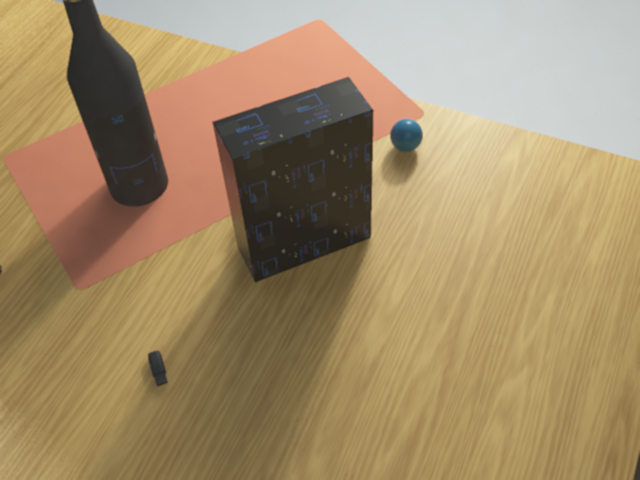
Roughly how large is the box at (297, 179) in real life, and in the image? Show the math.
True span ≈ 16.0 cm
Edge pixels: (229, 203), (372, 155)
Span in pixels = √((372 − 229)² + (203 − 155)²) = 151 px
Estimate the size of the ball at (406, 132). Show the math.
True span ≈ 4.0 cm
Edge pixels: (406, 119), (406, 151)
Span in pixels = 151 − 119 = 32 px
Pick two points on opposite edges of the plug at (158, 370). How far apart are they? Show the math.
True span ≈ 3.8 cm
Edge pixels: (153, 351), (162, 384)
Span in pixels = √((162 − 153)² + (384 − 351)²) = 34 px
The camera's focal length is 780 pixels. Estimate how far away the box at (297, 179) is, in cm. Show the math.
Depth = focal length × true span ÷ span in pixels = 780 × 16.0 ÷ 151 = 82.6 cm
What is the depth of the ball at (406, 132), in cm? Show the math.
Depth = focal length × true span ÷ span in pixels = 780 × 4.0 ÷ 32 = 97.5 cm
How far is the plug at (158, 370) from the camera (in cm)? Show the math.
Depth = focal length × true span ÷ span in pixels = 780 × 3.8 ÷ 34 = 87.2 cm
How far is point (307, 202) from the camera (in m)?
0.828
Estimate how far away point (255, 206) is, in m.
0.797
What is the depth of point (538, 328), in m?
0.844
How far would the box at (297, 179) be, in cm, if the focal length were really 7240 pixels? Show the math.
Depth = focal length × true span ÷ span in pixels = 7240 × 16.0 ÷ 151 = 767.2 cm
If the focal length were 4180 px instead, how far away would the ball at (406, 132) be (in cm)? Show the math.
Depth = focal length × true span ÷ span in pixels = 4180 × 4.0 ÷ 32 = 522.5 cm
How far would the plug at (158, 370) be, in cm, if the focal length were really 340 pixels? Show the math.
Depth = focal length × true span ÷ span in pixels = 340 × 3.8 ÷ 34 = 38.0 cm
